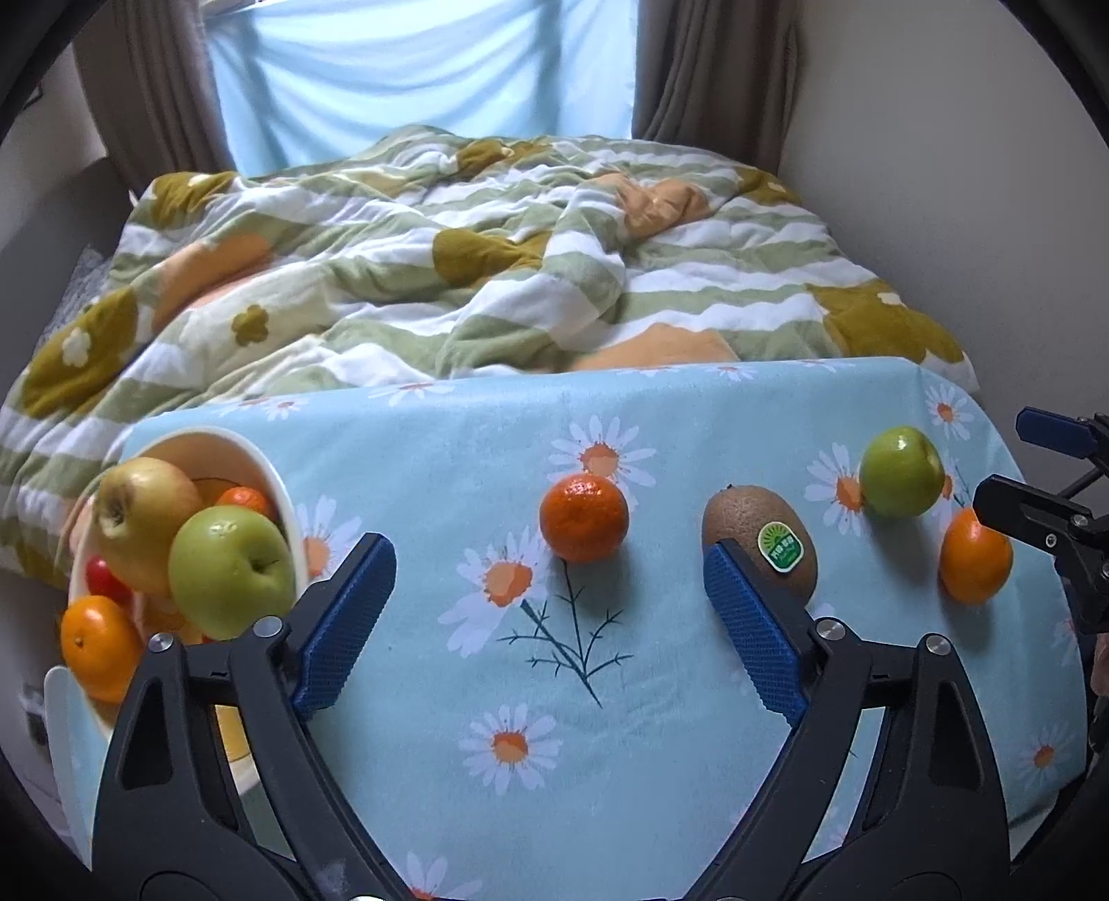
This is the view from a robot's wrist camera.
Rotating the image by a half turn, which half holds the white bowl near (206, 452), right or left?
right
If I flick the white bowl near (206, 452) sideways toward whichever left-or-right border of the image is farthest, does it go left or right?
right
